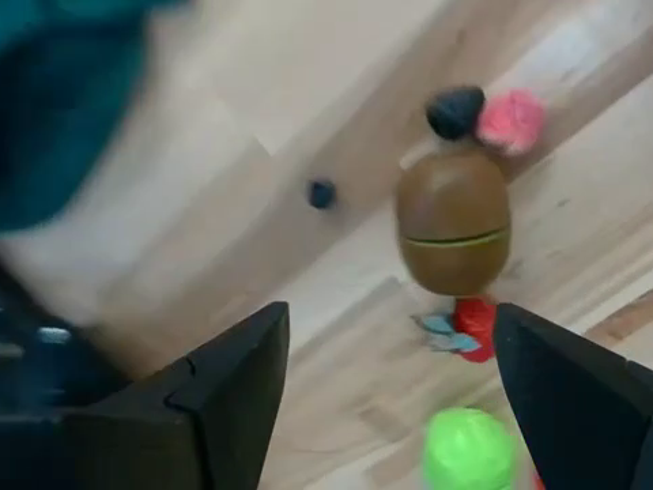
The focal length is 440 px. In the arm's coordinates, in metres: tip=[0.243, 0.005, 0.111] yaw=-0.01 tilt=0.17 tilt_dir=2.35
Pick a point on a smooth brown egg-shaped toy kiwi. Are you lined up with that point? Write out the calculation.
Smooth brown egg-shaped toy kiwi: pixel (453, 199)
Going straight down, the gripper lands at: (409, 246)
Offset right in the image ≈ 0.018 m
Offset up in the image ≈ 0.022 m
Image right, in the arm's axes = (cos(yaw), sin(yaw)) = (cos(-0.01), sin(-0.01)) = (1.000, -0.010)
Image up, in the arm's axes = (-sin(yaw), cos(yaw)) = (0.010, 1.000)
Move = offset right × image right + offset up × image up = 0.018 × (1.000, -0.010) + 0.022 × (0.010, 1.000) = (0.018, 0.022) m
Goal = tip + move = (0.243, 0.005) + (0.018, 0.022) = (0.261, 0.027) m
Length of the move = √(0.018² + 0.022²) = 0.028 m
Lined up (within 0.02 m)? 0.028 ≥ 0.02, so no
